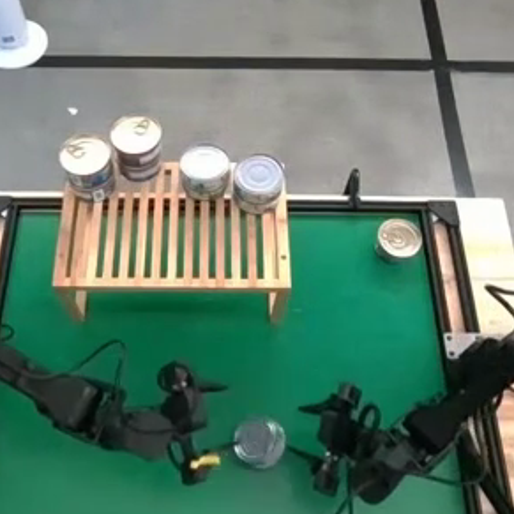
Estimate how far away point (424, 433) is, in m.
0.790
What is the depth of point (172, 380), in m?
0.835
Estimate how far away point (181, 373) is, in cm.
82.7
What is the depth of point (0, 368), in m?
0.688
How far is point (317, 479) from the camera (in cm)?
86.6
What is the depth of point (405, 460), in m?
0.783
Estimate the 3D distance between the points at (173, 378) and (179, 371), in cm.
1.3
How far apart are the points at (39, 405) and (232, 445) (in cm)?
28.8
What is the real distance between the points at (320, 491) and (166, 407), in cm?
28.1
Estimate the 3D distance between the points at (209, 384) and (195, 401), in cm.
10.0
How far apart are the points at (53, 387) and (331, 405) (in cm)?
44.9
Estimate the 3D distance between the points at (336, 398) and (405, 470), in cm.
16.0
